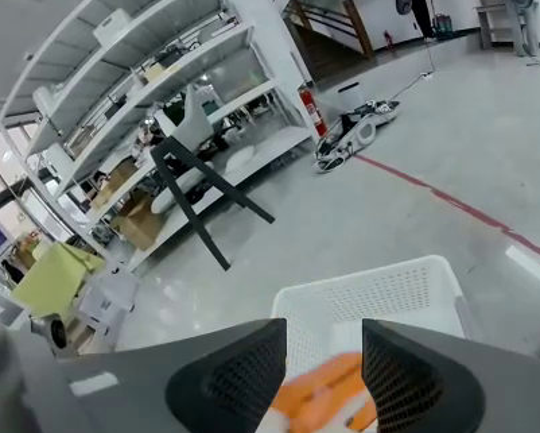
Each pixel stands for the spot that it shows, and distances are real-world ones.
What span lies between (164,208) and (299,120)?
127.6 centimetres

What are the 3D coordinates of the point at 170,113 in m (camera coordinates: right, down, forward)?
(-0.733, -0.713, 1.360)

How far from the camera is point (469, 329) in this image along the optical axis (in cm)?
17.2

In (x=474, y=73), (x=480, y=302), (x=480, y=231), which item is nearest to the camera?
(x=480, y=302)

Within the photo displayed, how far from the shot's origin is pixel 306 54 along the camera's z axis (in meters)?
2.95

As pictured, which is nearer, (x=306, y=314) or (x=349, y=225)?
(x=306, y=314)

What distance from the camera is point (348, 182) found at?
951 millimetres

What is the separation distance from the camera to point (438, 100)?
3.439 ft

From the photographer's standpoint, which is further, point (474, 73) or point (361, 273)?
point (474, 73)

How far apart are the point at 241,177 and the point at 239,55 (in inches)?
32.40

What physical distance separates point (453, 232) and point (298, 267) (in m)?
0.55

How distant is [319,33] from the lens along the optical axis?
3.61 m

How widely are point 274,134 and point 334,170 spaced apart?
945 mm

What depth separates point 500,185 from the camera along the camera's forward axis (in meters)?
0.41

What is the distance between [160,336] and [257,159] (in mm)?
1273

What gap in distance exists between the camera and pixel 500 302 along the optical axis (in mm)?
252

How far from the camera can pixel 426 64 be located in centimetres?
158.9

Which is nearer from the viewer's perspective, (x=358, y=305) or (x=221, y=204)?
(x=358, y=305)

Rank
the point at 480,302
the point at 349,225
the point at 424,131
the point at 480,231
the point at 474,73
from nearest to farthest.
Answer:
the point at 480,302 < the point at 480,231 < the point at 349,225 < the point at 424,131 < the point at 474,73

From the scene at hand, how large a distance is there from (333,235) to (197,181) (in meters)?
0.64

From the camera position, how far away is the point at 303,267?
28.76 inches

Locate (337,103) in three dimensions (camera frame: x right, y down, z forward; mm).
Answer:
(593, -1084, 1706)

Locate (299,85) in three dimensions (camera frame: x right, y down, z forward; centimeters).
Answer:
(20.6, -111.6, 155.8)
